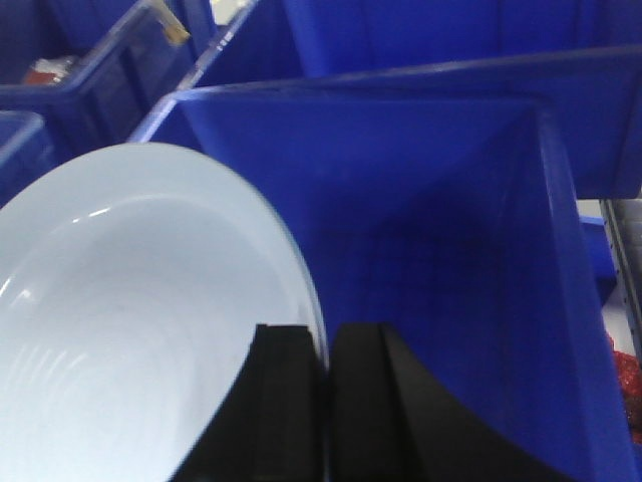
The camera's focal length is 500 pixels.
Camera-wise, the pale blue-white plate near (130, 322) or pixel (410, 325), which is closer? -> Going with the pale blue-white plate near (130, 322).
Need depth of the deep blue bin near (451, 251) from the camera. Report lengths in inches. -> 20.9 in, roughly.
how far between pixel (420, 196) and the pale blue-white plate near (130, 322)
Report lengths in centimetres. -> 38.5 cm or so.
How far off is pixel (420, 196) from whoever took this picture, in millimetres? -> 506 mm, roughly.
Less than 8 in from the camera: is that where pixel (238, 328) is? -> Yes.
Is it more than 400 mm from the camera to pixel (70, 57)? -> Yes.
